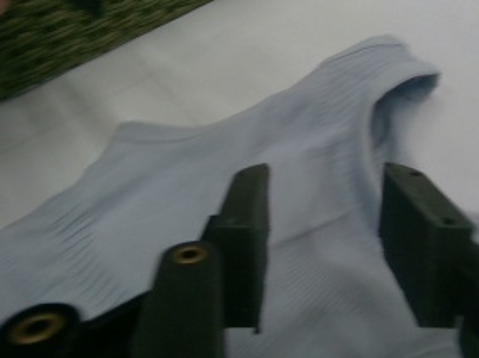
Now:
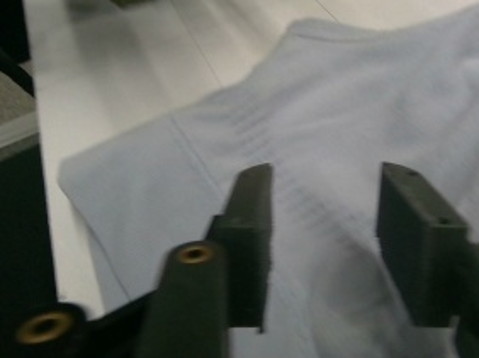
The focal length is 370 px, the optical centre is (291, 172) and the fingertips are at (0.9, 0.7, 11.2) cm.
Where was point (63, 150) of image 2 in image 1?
out of view
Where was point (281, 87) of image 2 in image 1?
[103, 195]
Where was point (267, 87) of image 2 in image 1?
[90, 196]
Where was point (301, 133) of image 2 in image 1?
[128, 229]
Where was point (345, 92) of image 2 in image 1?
[164, 190]
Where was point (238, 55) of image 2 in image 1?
[81, 152]
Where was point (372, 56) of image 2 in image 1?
[188, 154]
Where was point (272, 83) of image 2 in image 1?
[95, 192]
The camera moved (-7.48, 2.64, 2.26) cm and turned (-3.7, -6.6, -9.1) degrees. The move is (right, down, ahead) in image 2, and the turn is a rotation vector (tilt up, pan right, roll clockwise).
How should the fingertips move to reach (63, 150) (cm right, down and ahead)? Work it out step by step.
Same point in image 1: out of view, so can't triangulate
Depth by eye ≈ 20.9 cm
Right of the camera = (x − centre x) × depth / focal length = (63 − 291) × 20.9 / 370 = -12.9 cm
Down from the camera = (y − centre y) × depth / focal length = (150 − 172) × 20.9 / 370 = -1.2 cm
From the fingertips = (right, down, depth) − fingertips = (-12.9, -1.2, 20.9) − (0.9, 0.7, 11.2) = (-13.8, -1.9, 9.7) cm
Would the fingertips close on that exact spot? no
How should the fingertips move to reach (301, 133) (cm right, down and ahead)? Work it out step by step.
Same point in image 1: (128, 229)
Lens distortion: small
Corrected for the turn = (128, 229) rotated by (3.7, 6.6, 9.1) degrees = (173, 181)
Parallax in x = 173 − 301 = -128 px
Pixels from centre = 173 − 291 = -118 px
Depth = (focal length × move right − pixels from centre × move ahead) / parallax = (370 × (-7.48) − (-118) × 2.26) / (-128) = (-2767.6 − (-266.68)) / (-128) = -2500.92 / (-128) = 19.5 cm
Right of the camera = (x − centre x) × depth / focal length = (301 − 291) × 19.5 / 370 = 0.5 cm
Down from the camera = (y − centre y) × depth / focal length = (133 − 172) × 19.5 / 370 = -2.1 cm
From the fingertips = (right, down, depth) − fingertips = (0.5, -2.1, 19.5) − (0.9, 0.7, 11.2) = (-0.4, -2.8, 8.3) cm
Would the fingertips close on that exact spot? no
